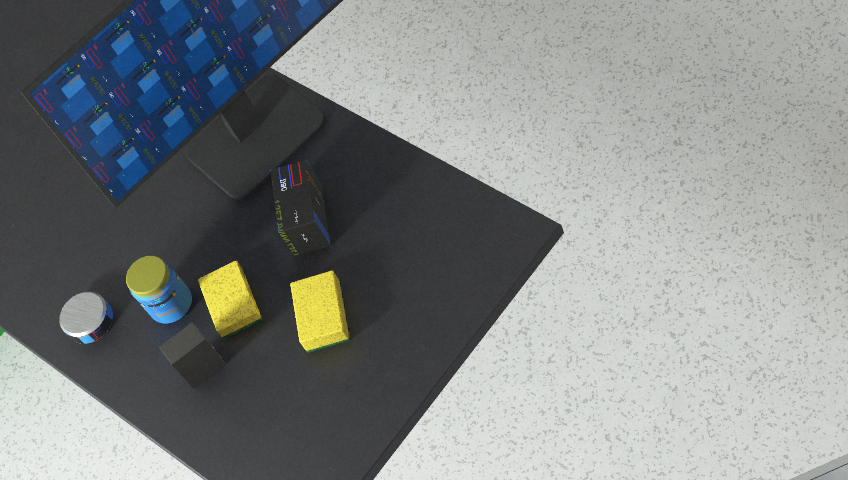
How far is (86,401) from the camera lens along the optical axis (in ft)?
11.968

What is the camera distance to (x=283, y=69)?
3998 millimetres

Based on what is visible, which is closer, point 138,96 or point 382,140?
point 138,96

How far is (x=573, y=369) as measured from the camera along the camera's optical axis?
3.369m

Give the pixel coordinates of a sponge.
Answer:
(320, 311)

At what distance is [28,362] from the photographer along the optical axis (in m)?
3.745

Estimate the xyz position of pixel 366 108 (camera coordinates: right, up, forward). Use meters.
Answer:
(-0.142, 0.324, 3.866)

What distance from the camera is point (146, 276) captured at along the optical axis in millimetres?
2531

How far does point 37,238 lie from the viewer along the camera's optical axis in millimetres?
2768

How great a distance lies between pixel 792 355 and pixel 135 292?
1.441 meters

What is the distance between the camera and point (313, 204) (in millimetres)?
2554

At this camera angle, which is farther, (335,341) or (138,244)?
(138,244)

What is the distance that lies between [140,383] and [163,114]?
0.441 metres

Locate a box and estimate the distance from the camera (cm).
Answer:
(300, 208), 255.2 cm

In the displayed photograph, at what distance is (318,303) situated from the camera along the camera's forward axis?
2.503 m

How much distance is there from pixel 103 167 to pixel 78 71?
0.206 metres

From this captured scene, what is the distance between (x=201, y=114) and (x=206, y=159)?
0.145 m

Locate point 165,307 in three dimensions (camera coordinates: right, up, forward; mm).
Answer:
(-422, -110, 2557)
